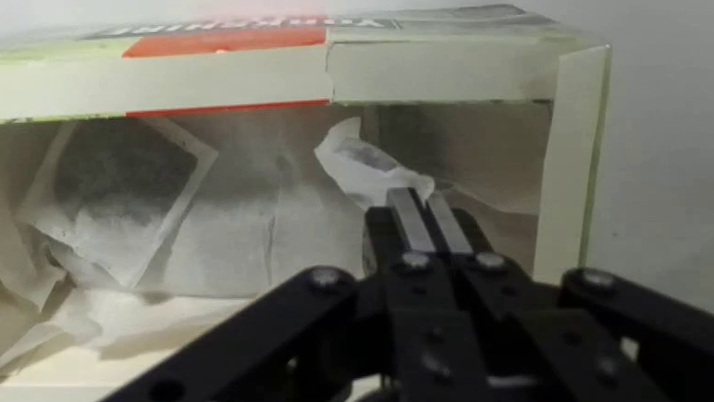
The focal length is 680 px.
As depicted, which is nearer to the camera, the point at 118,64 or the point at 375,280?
the point at 375,280

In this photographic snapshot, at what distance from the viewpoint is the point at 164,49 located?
8.81 inches

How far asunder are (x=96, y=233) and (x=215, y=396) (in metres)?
0.212

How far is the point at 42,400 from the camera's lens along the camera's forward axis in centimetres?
26.5

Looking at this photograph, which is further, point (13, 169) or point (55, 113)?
point (13, 169)

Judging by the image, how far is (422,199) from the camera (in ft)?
0.533

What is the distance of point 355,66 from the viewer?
21.3 centimetres

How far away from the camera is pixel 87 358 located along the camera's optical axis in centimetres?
27.9

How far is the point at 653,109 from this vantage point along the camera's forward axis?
1.147 feet

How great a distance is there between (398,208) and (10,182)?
0.192 m

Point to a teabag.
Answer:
(370, 166)

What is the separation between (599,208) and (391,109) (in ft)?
0.478

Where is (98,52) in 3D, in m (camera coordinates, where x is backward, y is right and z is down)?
(-0.224, -0.089, -0.051)

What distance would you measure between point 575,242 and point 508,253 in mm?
37

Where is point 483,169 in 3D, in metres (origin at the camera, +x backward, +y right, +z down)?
(-0.270, 0.049, -0.012)

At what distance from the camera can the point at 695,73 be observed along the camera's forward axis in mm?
343

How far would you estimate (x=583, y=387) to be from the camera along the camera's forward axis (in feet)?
0.315

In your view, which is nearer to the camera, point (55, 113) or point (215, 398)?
point (215, 398)
